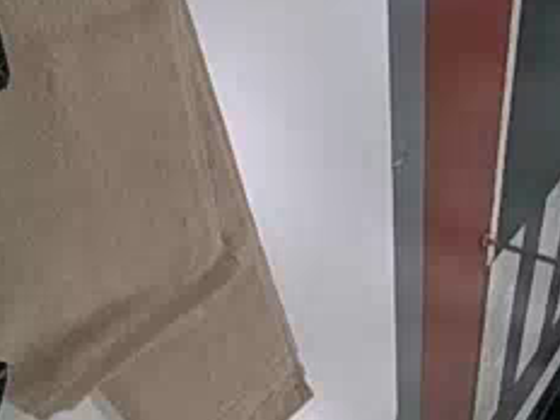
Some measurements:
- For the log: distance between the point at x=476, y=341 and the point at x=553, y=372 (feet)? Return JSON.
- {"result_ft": 11.3}
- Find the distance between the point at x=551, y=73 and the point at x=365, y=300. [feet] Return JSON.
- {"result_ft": 11.6}
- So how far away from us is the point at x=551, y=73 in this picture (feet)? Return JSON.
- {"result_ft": 11.8}
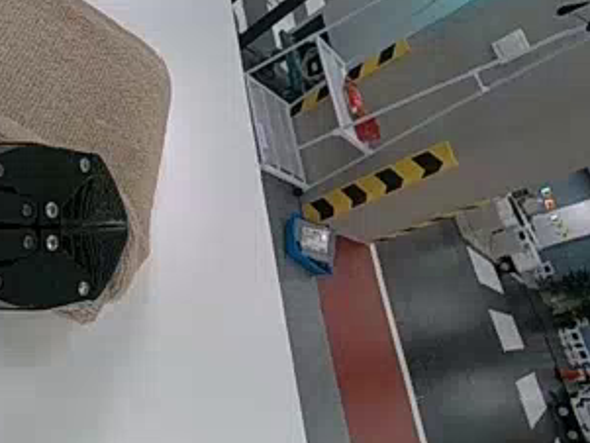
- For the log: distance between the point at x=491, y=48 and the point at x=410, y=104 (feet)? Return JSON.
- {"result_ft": 1.3}
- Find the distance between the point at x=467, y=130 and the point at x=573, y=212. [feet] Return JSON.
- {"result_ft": 36.0}
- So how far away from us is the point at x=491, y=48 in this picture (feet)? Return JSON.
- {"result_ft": 6.3}
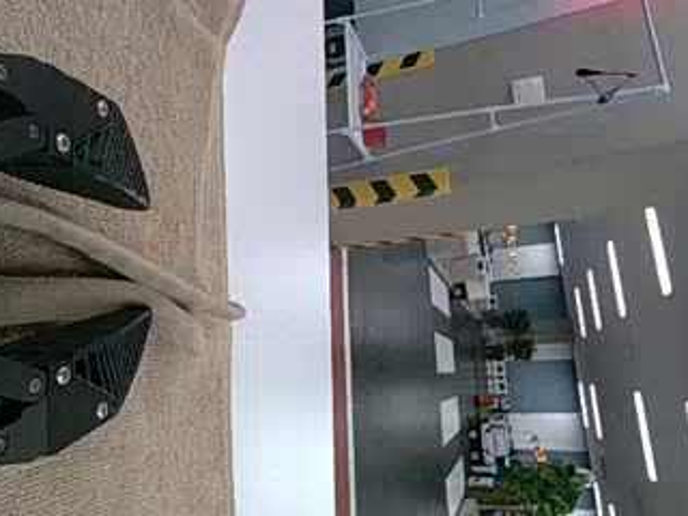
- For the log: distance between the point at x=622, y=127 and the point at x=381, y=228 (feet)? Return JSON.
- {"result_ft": 4.0}
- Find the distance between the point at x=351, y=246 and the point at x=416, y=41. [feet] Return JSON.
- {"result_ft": 4.4}
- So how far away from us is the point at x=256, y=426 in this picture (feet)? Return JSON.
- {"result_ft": 1.1}
